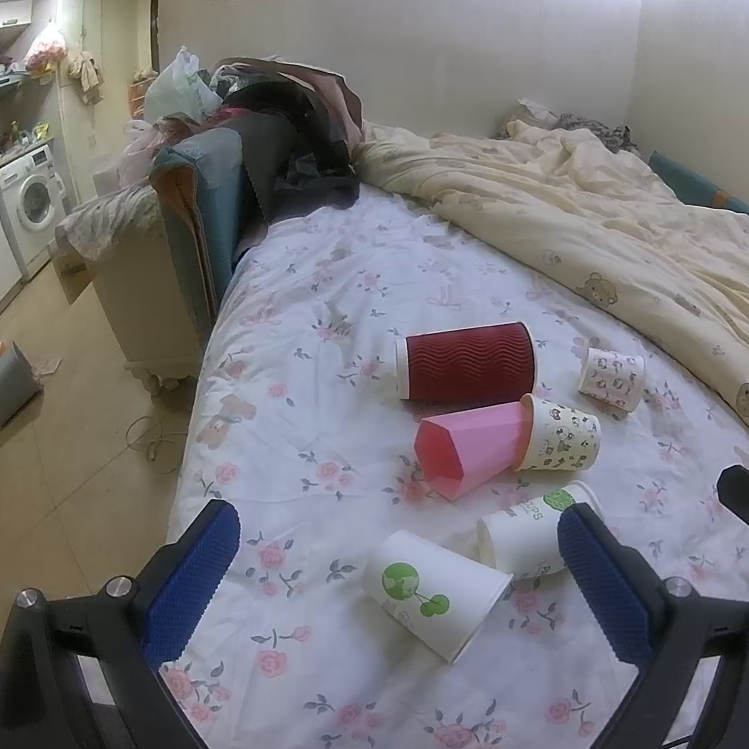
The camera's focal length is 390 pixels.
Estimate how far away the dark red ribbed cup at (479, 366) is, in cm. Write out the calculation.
Actual span ≈ 12.9 cm
Edge pixels: (396, 377), (534, 360)
Span in pixels = √((534 - 396)² + (377 - 360)²) = 139 px
Distance = focal length × actual span / span in pixels = 390 × 12.9 / 139 = 36.2 cm
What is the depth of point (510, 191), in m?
0.652
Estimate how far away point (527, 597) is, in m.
0.257
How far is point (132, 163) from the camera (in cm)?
56.2
